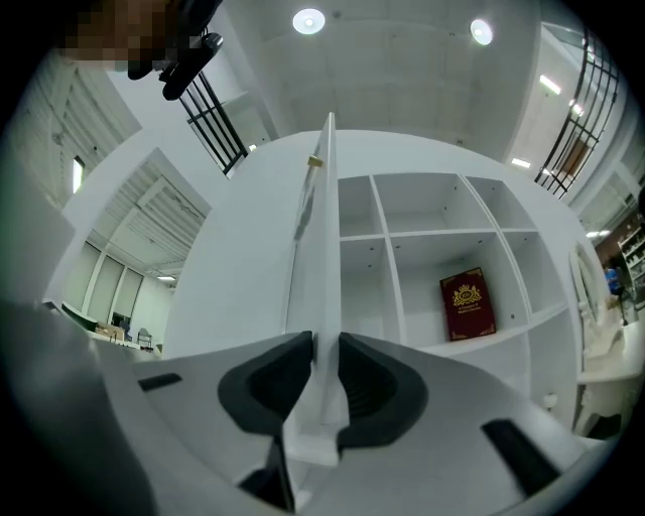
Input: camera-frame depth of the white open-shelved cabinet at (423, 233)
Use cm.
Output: 40.0 centimetres
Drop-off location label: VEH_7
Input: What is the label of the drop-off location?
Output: VEH_7
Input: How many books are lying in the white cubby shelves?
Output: There is one book in the shelves.
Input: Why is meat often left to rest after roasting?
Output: Resting lets the juices settle back through the meat, so less is lost when it is carved.
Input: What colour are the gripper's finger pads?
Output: Black
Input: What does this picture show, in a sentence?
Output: A wrist or hand-held camera looks past a gripper holding the edge of a white panel beside a white shelving unit, inside a bright room with ceiling lights.
